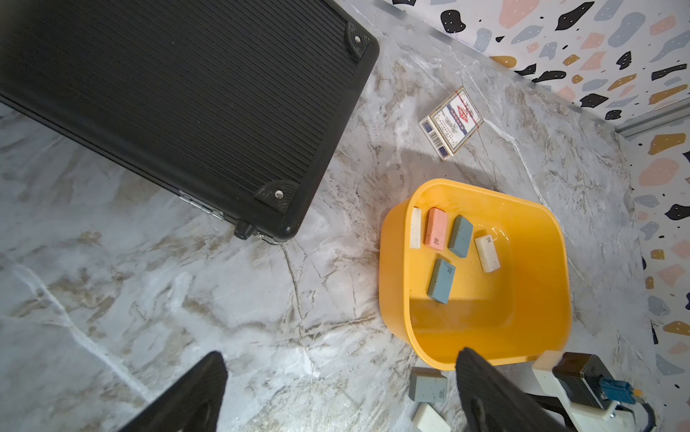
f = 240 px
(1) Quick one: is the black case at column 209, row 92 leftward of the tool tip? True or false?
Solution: True
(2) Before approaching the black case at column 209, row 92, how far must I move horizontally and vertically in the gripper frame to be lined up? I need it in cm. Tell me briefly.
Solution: Go 9.2 cm to the left and 8.8 cm up.
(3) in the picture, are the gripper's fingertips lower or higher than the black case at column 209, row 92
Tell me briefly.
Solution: In the picture, the gripper's fingertips appear lower than the black case at column 209, row 92.
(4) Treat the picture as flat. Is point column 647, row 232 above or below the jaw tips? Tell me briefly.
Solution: In the picture, point column 647, row 232 is above the jaw tips.
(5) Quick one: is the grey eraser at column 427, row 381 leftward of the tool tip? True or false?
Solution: False
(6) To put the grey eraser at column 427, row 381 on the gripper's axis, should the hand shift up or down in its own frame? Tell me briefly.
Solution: Move the gripper down.
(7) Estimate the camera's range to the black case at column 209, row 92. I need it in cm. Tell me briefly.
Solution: Its depth is about 17.0 cm.
